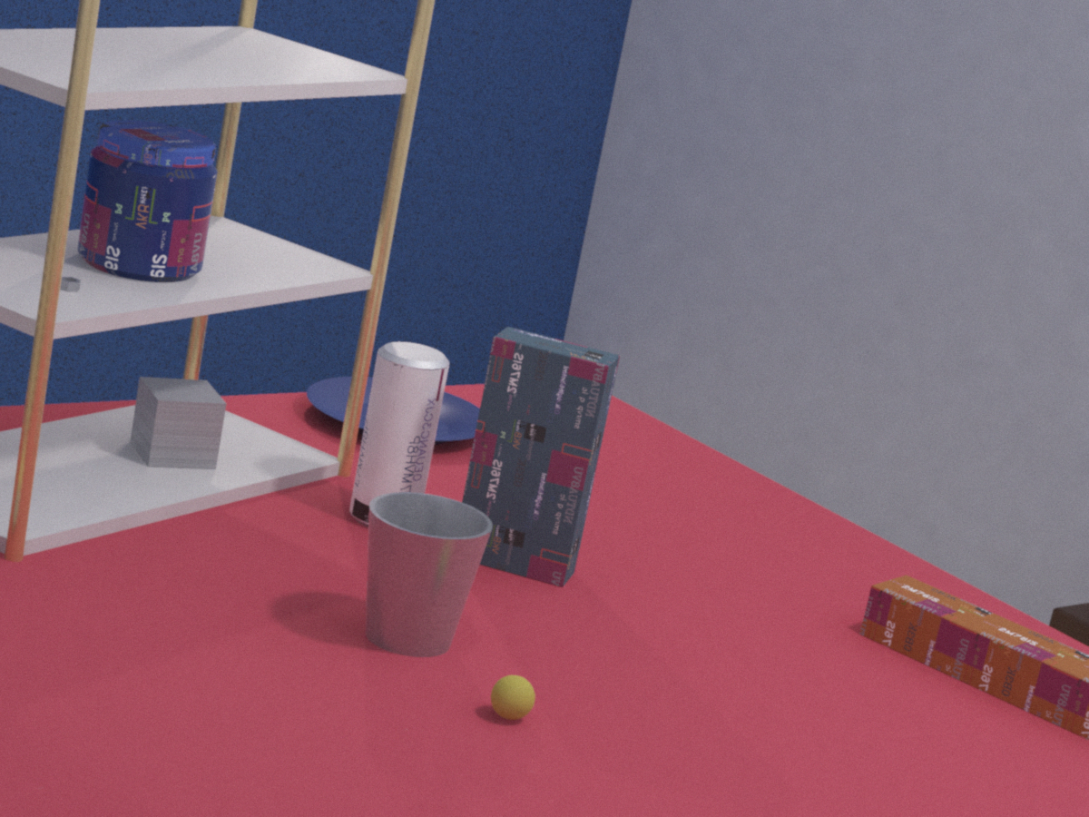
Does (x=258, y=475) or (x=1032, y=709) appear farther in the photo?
(x=258, y=475)

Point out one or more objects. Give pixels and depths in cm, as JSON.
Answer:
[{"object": "cup", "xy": [420, 570], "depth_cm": 155.1}, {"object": "can", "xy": [399, 424], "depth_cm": 176.2}]

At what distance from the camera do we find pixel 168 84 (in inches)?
63.03

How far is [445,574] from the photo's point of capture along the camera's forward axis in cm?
155.5

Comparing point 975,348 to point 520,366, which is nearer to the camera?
point 520,366

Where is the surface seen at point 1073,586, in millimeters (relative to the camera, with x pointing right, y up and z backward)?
(963, -325, -4401)

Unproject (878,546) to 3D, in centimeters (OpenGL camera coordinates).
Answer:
(27.3, -11.3, -197.9)

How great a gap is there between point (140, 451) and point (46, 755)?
49.2 centimetres

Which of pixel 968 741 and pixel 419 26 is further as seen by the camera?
pixel 419 26

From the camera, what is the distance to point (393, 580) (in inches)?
61.39

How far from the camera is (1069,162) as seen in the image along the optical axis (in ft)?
14.238

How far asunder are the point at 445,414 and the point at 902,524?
2.712 metres

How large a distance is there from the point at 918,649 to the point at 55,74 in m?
0.727

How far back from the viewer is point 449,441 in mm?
2025

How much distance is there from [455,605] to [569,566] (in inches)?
7.70

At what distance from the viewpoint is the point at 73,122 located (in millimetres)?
1517

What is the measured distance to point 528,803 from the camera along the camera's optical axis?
55.36 inches

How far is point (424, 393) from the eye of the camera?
5.769 ft
